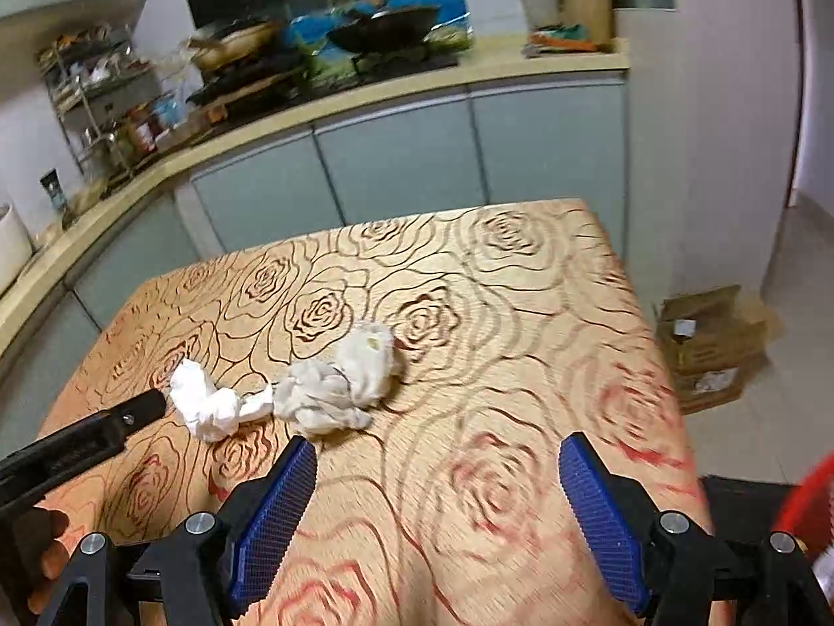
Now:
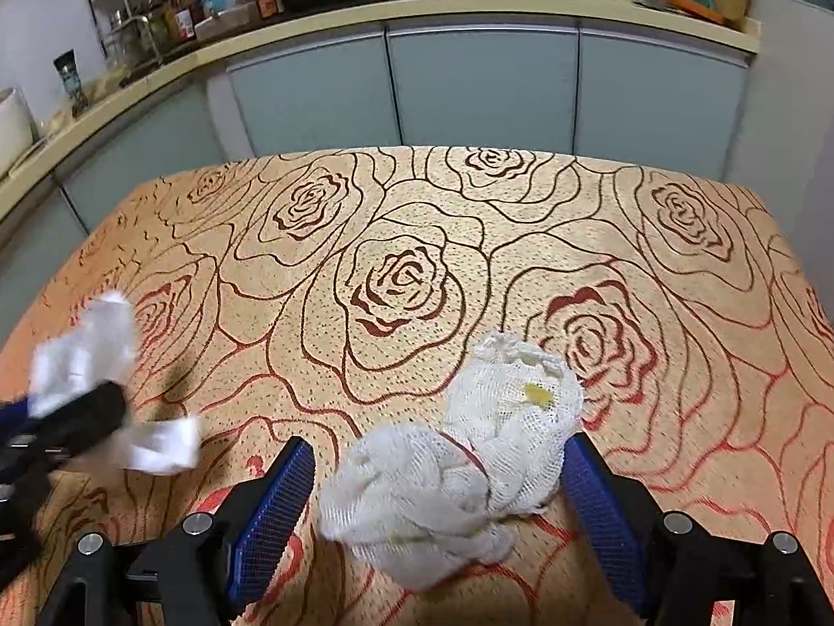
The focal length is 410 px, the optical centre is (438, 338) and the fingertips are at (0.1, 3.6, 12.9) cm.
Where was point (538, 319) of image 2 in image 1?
[392, 316]
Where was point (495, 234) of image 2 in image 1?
[374, 276]
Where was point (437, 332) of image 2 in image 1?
[337, 334]
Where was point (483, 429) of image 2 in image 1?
[349, 363]
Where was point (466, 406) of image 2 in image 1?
[341, 354]
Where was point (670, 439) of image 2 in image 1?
[465, 360]
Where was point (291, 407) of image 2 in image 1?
[265, 384]
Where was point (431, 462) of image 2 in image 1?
[316, 371]
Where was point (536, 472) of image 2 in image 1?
[371, 378]
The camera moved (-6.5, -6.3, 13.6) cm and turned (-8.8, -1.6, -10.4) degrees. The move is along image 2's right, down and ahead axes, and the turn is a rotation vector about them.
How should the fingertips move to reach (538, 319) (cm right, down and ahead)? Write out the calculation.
Same point in image 1: (392, 316)
Lens distortion: small
With the camera's turn undone = (392, 316) rotated by (8.8, 1.6, 10.4) degrees = (413, 245)
Shift in x = 413 - 538 = -125 px
Pixels from centre = 413 - 438 = -25 px
Depth = (focal length * move right - pixels from centre * move ahead) / shift = (410 * (-6.5) - (-25) * 13.6) / (-125) = (-2665 - (-340)) / (-125) = -2325 / (-125) = 18.6 cm
Right of the camera = (x - centre x) * depth / focal length = (538 - 438) * 18.6 / 410 = 4.5 cm
Down from the camera = (y - centre y) * depth / focal length = (319 - 338) * 18.6 / 410 = -0.9 cm
From the fingertips = (right, down, depth) - fingertips = (4.5, -0.9, 18.6) - (0.1, 3.6, 12.9) = (4.4, -4.5, 5.7) cm
Would the fingertips close on that exact spot? no
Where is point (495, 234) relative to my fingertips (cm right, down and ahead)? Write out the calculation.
Same point in image 1: (374, 276)
Lens distortion: small
With the camera's turn undone = (374, 276) rotated by (8.8, 1.6, 10.4) degrees = (402, 200)
Shift in x = 402 - 495 = -93 px
Pixels from centre = 402 - 438 = -36 px
Depth = (focal length * move right - pixels from centre * move ahead) / shift = (410 * (-6.5) - (-36) * 13.6) / (-93) = (-2665 - (-489.6)) / (-93) = -2175.4 / (-93) = 23.4 cm
Right of the camera: about 3.3 cm
Down from the camera: about -6.1 cm
From the fingertips = (right, down, depth) - fingertips = (3.3, -6.1, 23.4) - (0.1, 3.6, 12.9) = (3.2, -9.7, 10.5) cm
Would the fingertips close on that exact spot? no
